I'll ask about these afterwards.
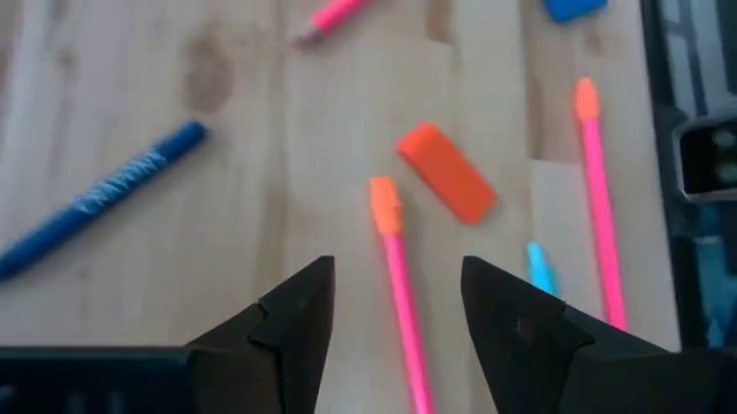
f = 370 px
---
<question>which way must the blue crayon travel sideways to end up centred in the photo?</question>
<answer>right</answer>
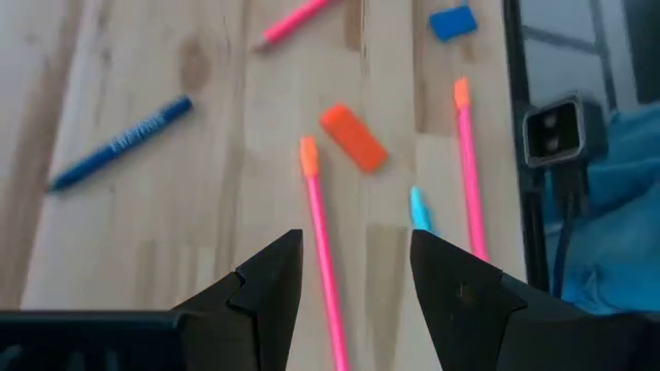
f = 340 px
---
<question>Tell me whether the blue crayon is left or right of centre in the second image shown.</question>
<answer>left</answer>
